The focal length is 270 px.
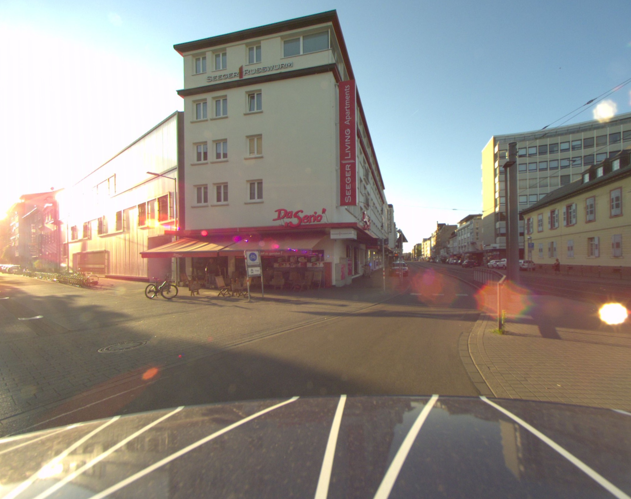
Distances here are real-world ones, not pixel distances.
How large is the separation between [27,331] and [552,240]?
1824 inches

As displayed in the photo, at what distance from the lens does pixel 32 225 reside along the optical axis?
6349 cm

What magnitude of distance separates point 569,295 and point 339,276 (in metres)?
10.8

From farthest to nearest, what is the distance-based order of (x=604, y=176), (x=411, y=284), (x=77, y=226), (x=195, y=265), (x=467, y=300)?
(x=77, y=226) > (x=604, y=176) > (x=195, y=265) > (x=411, y=284) > (x=467, y=300)

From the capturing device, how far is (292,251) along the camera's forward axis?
12.9 m

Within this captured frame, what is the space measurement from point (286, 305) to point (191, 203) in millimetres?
11928

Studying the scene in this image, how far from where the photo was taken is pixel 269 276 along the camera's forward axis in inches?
669

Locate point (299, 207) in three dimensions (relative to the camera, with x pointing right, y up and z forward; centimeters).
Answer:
(-84, 249, 1653)

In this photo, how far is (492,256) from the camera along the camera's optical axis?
57.0 m

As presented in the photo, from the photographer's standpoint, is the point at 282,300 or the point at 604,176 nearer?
the point at 282,300

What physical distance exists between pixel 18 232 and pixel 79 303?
93.4 meters

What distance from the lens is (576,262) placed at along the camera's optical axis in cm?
2786

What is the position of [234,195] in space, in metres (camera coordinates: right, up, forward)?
(-5.05, 3.43, 18.05)

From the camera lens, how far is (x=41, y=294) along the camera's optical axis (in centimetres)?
1877

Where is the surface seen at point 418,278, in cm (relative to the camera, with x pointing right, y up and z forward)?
(945, -259, 2368)

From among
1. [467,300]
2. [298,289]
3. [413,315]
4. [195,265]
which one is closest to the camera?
[413,315]

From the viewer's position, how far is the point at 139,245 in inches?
952

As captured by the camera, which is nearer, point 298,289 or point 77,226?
point 298,289

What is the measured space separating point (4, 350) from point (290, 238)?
36.1 feet

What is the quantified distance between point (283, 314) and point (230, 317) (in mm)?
1661

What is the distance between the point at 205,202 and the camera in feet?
63.5

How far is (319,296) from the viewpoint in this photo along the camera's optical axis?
12976 millimetres

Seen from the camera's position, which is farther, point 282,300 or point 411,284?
point 411,284
